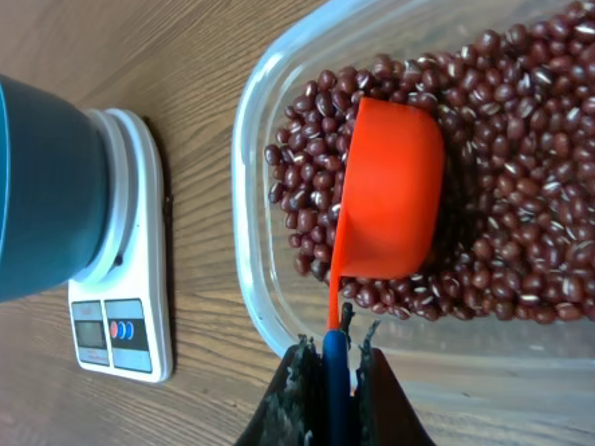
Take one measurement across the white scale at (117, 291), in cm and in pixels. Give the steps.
Real size ≈ 21.1 cm
Edges: (109, 110), (123, 375)
Size in pixels = √((123 − 109)² + (375 − 110)²) = 265 px
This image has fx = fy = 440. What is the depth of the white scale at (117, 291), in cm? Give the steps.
Depth = focal length × real size ÷ size in pixels = 440 × 21.1 ÷ 265 = 35.0 cm
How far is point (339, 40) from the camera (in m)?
0.141
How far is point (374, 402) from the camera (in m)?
0.067
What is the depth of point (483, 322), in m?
0.175
